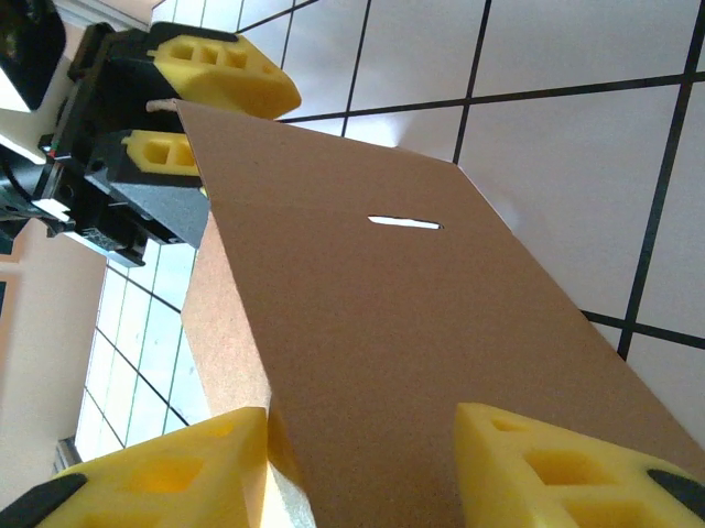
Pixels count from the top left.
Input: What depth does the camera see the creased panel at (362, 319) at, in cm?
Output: I'd estimate 11 cm.
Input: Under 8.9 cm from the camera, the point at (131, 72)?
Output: nope
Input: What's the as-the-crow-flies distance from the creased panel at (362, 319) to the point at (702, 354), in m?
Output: My estimate is 0.13 m.
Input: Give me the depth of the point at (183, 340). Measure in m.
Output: 0.46 m or so.
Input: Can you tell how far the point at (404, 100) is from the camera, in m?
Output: It's about 0.27 m away.
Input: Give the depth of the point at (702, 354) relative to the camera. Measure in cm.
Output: The point at (702, 354) sits about 16 cm away.
